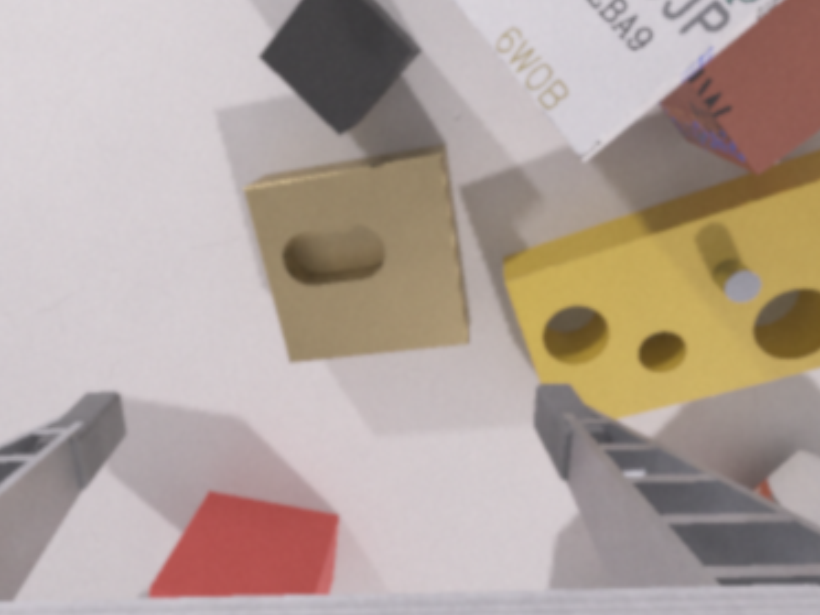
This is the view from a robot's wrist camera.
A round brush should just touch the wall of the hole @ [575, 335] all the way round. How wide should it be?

~2.3 centimeters

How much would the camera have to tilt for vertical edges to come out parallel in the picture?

~68°

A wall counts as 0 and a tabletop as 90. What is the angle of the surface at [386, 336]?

~90°

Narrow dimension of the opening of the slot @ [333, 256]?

~2.1 centimeters

